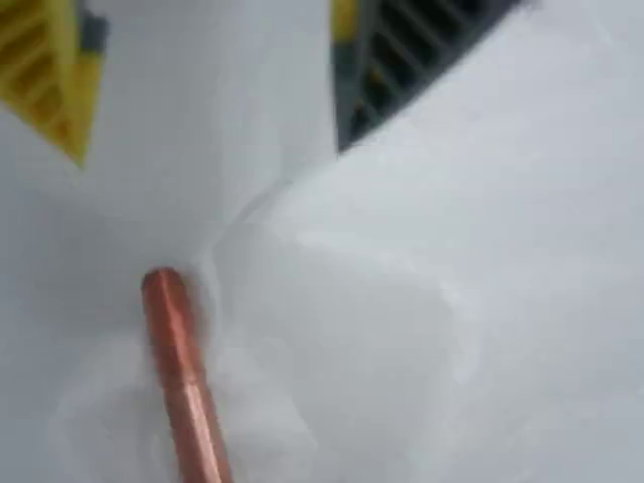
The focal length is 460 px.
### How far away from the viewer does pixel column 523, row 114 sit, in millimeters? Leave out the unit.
203

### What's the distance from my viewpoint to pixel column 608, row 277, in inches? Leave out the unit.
9.0

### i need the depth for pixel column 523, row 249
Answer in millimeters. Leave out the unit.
228

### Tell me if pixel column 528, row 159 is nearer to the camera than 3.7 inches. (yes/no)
No.

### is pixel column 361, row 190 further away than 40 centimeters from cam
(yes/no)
No.

